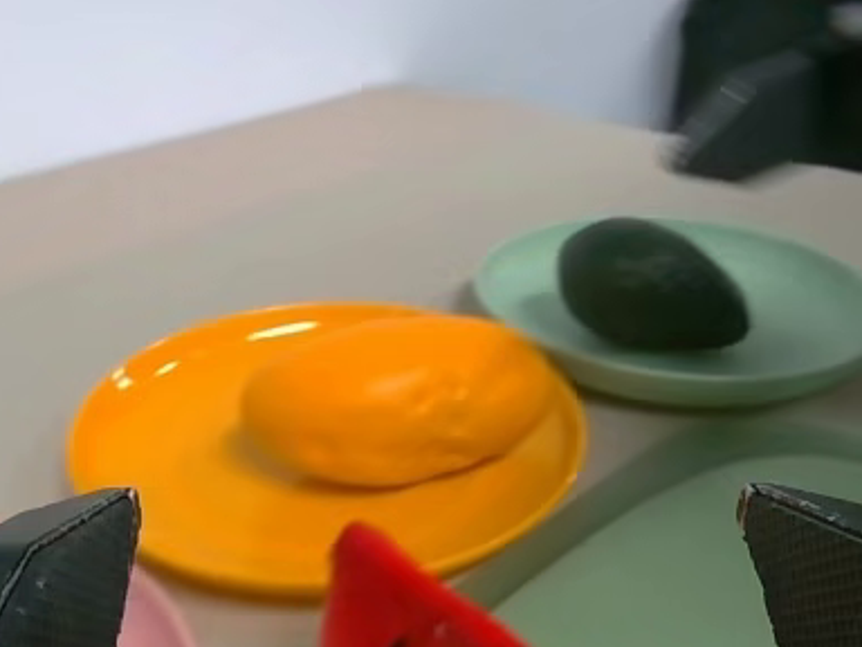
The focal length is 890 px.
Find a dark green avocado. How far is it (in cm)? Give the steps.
Position in the image: (652, 286)
Opposite edges: (557, 287), (739, 287)
Size in pixels = 739 - 557 = 182 px
Real size ≈ 7.8 cm
Depth = focal length * real size / size in pixels = 890 * 7.8 / 182 = 38.1 cm
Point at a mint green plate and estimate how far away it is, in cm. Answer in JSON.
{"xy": [809, 324], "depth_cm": 42.3}
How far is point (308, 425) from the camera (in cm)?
31.1
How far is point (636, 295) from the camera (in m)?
0.382
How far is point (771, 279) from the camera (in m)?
0.470
